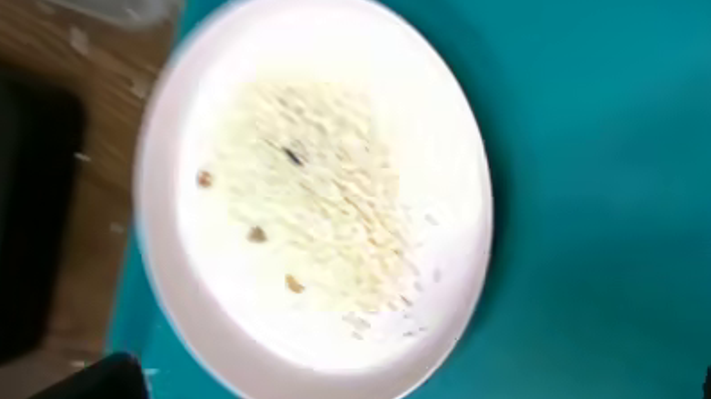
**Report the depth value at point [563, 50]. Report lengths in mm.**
around 208 millimetres

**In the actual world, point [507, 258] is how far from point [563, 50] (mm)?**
around 83 millimetres

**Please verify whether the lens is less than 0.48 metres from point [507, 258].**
yes

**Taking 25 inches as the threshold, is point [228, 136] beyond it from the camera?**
no

